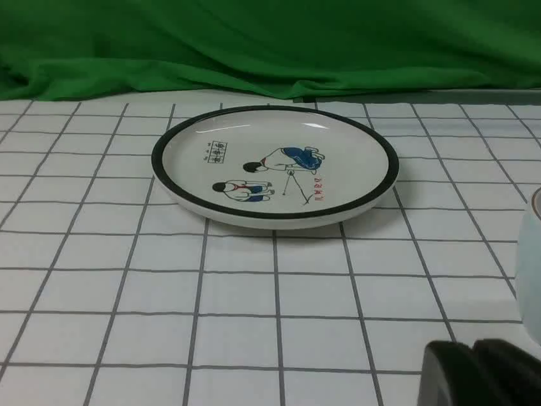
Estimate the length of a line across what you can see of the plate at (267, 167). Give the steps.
Real span ≈ 18.3 cm
Opposite edges: (152, 167), (398, 167)
Span in the image = 398 - 152 = 246 px
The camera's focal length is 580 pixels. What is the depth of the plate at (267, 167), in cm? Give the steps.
Distance from the camera = focal length · real span / span in the image = 580 · 18.3 / 246 = 43.1 cm
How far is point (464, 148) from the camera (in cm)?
50.5
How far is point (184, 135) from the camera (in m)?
0.481
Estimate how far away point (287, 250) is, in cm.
38.2
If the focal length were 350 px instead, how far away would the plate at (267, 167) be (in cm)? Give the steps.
Distance from the camera = focal length · real span / span in the image = 350 · 18.3 / 246 = 26.0 cm
